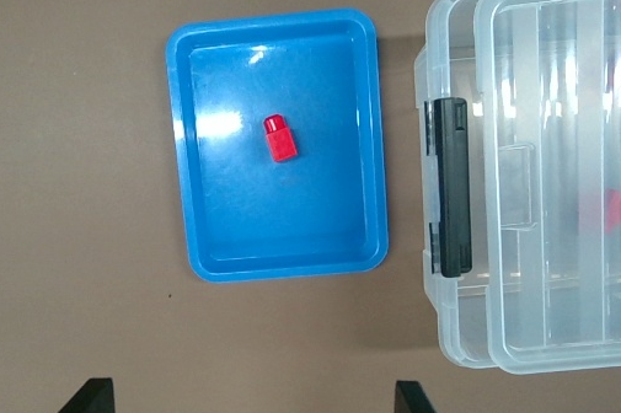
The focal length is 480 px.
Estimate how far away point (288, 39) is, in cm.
61.5
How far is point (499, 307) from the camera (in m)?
0.48
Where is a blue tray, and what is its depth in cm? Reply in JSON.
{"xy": [265, 218], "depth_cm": 65.2}
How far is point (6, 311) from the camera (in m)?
0.68
